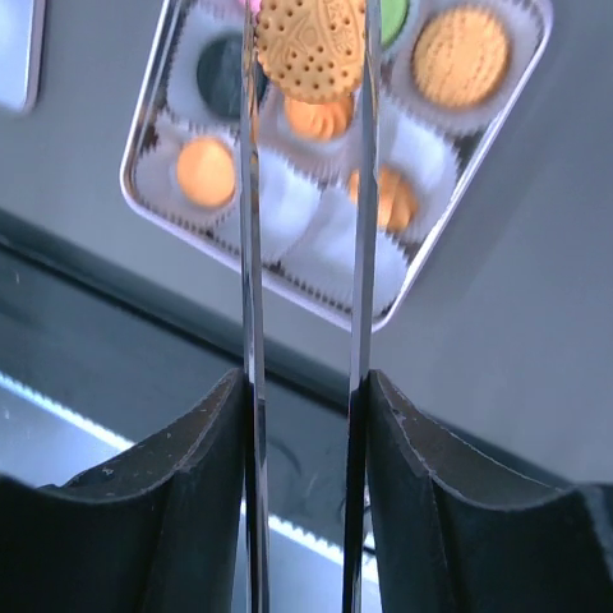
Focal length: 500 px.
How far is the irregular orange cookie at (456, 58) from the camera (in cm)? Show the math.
Real span ≈ 4.8 cm
Opposite edges: (413, 58), (508, 58)
Apparent span = 508 − 413 = 95 px
Depth = focal length × real span / apparent span = 500 × 4.8 / 95 = 25.3 cm
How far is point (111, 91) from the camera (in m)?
0.339
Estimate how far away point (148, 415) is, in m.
0.418
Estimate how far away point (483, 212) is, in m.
0.297
